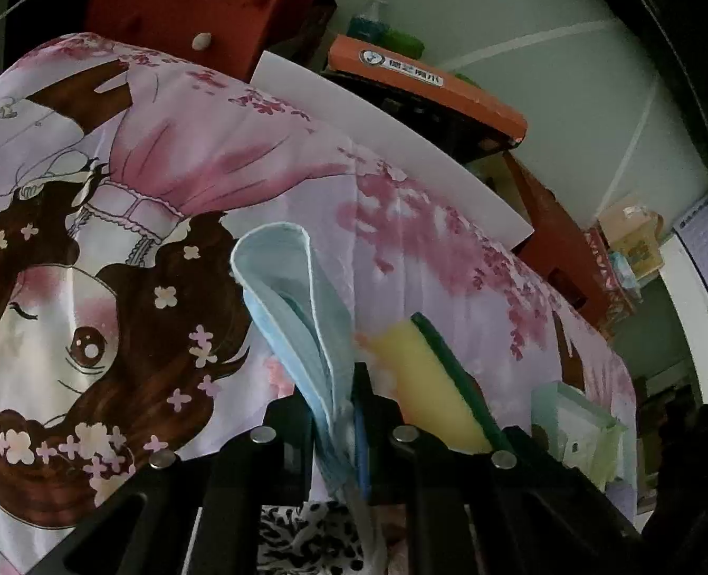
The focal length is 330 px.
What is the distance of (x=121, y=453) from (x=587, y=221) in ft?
3.191

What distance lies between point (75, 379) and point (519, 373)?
0.334 meters

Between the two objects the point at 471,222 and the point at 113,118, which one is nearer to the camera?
the point at 113,118

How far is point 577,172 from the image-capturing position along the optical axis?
1.985ft

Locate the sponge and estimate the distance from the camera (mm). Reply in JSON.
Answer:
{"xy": [430, 386], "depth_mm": 126}

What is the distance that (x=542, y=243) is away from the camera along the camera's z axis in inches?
18.31

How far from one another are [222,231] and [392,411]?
0.141 meters

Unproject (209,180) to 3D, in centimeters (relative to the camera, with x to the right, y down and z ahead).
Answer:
(-9.4, -7.1, 19.0)

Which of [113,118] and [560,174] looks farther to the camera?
[560,174]

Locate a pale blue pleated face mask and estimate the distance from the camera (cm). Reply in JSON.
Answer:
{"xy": [298, 316], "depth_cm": 9.5}

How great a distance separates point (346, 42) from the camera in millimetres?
273

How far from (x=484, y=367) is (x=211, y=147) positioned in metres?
0.274

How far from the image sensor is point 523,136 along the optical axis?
30.9 cm

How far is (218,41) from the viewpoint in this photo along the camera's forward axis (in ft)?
0.885

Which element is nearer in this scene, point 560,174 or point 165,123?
point 165,123

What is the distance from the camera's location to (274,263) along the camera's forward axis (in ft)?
0.316

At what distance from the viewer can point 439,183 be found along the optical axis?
369 mm

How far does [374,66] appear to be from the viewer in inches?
11.00

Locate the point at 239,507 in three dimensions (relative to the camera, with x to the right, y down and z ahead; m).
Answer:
(-0.021, 0.043, 0.050)
